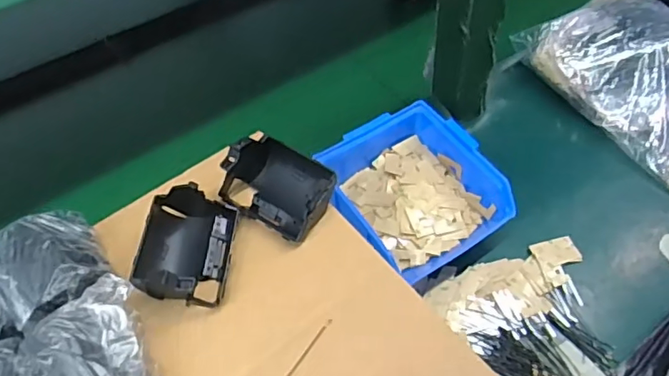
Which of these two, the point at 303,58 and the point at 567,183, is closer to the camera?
the point at 567,183

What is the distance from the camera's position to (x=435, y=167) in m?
0.503

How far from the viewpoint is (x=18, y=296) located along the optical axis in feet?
1.088

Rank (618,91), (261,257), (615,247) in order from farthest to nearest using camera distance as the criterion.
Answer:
(618,91), (615,247), (261,257)

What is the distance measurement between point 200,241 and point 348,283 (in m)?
0.103

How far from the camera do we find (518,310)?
439 millimetres

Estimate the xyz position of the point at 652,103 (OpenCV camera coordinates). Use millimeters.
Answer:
(314, -83, 516)

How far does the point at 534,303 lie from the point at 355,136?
0.207m

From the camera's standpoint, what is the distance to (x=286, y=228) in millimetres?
379

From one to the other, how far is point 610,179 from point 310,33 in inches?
16.49

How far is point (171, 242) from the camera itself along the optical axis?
1.220 feet

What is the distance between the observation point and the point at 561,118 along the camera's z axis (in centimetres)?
56.0

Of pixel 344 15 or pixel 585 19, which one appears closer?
pixel 585 19

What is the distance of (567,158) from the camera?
1.747 feet

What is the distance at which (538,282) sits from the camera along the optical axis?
0.455m

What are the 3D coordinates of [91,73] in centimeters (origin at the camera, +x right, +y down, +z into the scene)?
(-29.3, -13.9, 69.0)

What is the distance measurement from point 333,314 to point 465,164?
0.204 metres

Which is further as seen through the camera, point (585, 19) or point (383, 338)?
point (585, 19)

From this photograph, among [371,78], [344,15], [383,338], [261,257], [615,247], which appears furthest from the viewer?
[344,15]

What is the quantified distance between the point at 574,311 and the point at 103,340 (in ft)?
1.154

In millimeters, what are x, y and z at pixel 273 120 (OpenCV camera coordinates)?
(-62, -71, 584)

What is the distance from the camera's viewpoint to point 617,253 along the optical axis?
47.4cm

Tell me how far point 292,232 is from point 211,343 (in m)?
0.087
